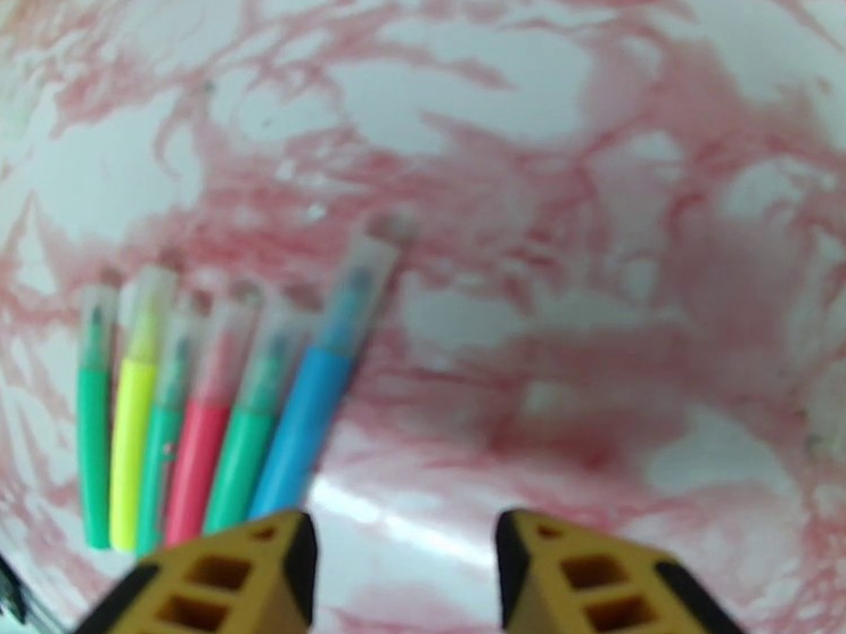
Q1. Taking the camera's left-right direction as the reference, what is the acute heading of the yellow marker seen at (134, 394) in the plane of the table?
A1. about 74 deg

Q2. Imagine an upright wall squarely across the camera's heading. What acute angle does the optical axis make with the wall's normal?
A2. about 79 deg

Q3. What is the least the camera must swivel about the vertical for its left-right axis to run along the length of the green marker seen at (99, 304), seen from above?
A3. about 81 deg

